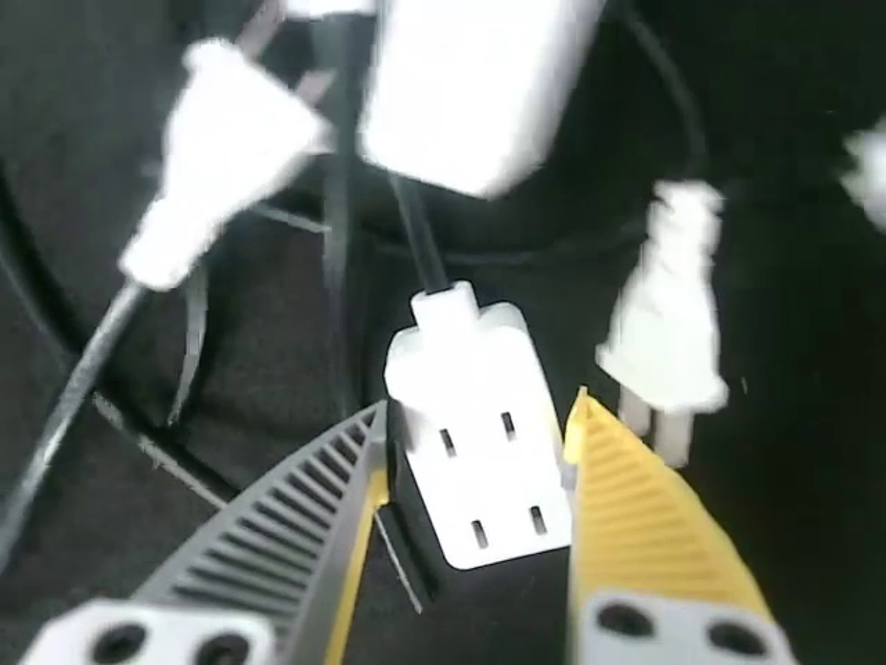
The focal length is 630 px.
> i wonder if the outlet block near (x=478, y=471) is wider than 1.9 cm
yes
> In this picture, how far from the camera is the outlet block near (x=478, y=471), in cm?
12 cm
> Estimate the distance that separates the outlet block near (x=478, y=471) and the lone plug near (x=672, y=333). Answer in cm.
4 cm
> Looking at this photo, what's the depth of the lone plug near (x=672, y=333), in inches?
4 in
